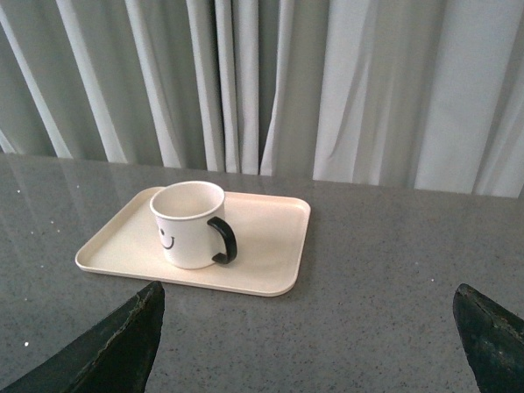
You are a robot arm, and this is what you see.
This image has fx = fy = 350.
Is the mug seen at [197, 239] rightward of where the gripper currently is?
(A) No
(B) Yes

A

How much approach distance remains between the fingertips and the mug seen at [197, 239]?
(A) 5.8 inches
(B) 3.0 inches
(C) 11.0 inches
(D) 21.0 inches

C

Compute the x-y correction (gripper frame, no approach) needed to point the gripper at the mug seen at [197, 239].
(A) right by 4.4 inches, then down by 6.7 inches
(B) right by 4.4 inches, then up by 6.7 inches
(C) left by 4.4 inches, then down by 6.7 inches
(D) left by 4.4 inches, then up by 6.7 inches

C

